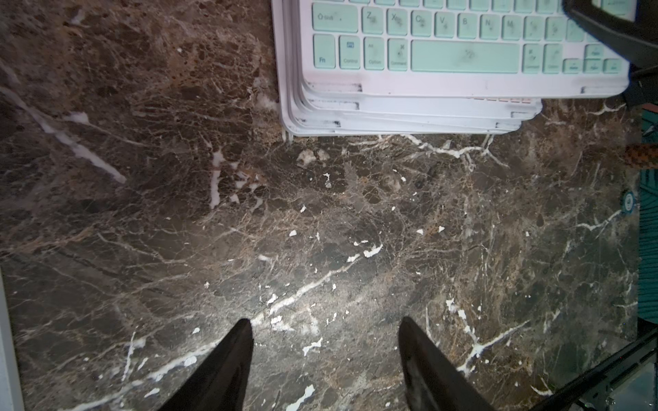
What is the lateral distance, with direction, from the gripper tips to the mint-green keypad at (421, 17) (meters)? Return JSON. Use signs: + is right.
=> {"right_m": 0.070}
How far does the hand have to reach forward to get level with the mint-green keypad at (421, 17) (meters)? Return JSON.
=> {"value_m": 0.138}
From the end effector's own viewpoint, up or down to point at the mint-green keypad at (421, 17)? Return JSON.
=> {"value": "up"}
